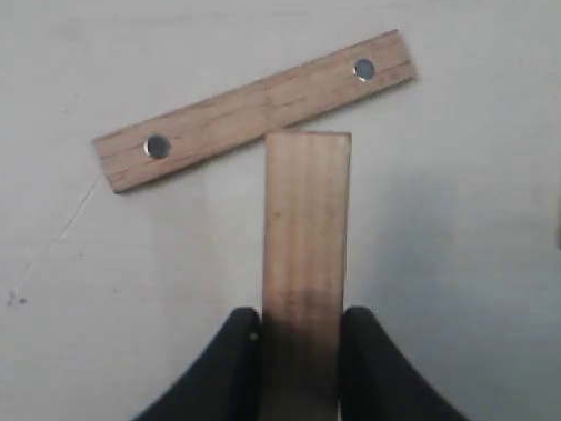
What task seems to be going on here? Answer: The gripper seems to be holding a wooden strip and moving it near or onto another wooden strip, perhaps to put them together.
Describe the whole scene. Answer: Two dark gripper fingers at the bottom of the view hold a plain, flat wooden strip pointing up the picture. Just beyond its tip, a second wooden strip lies at an angle, with a round grey metallic-looking disc near each end. Both are seen against a pale grey surface with a few faint marks, and a sliver of something brownish shows at the right edge.
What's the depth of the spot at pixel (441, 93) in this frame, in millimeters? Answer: 211
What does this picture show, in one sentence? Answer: It shows a dark two-fingered gripper holding a wooden strip beside another wooden strip with two round grey discs, over a pale surface.
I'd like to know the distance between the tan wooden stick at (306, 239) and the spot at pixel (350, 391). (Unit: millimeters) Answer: 30
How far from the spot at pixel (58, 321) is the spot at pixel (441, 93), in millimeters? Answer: 159
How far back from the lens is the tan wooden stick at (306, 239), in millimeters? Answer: 103
